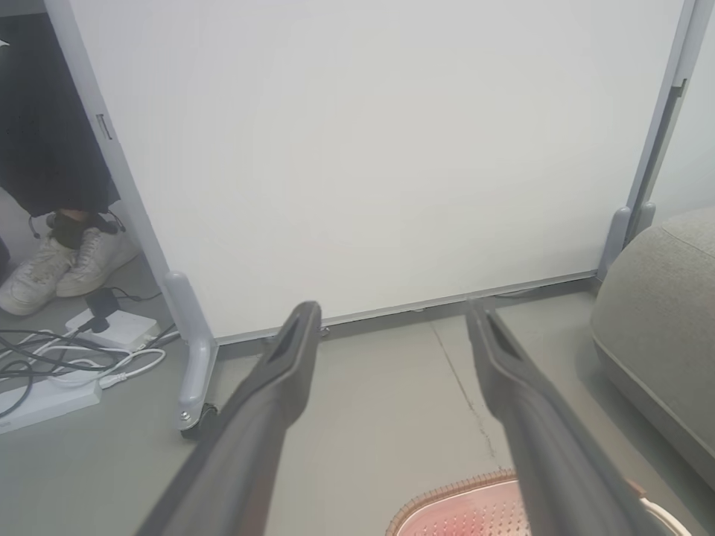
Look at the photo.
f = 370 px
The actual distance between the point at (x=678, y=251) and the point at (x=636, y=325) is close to 12.2 cm.
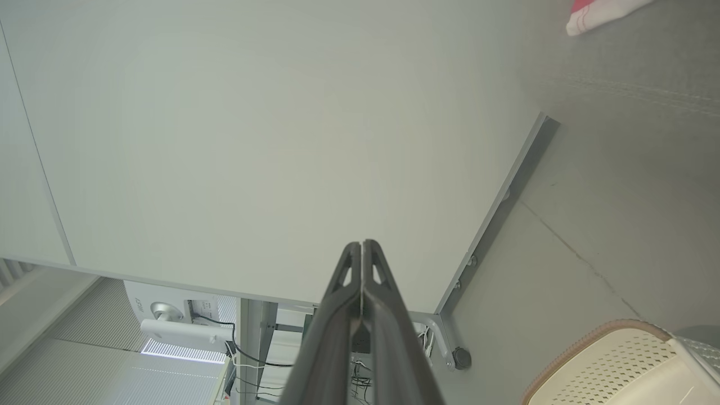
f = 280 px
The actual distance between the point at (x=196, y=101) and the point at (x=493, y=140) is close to 69.2 cm.
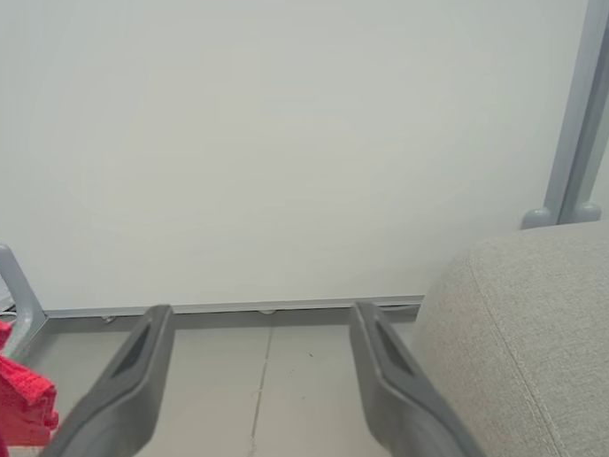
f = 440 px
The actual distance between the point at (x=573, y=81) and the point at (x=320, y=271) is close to 45.4 cm.
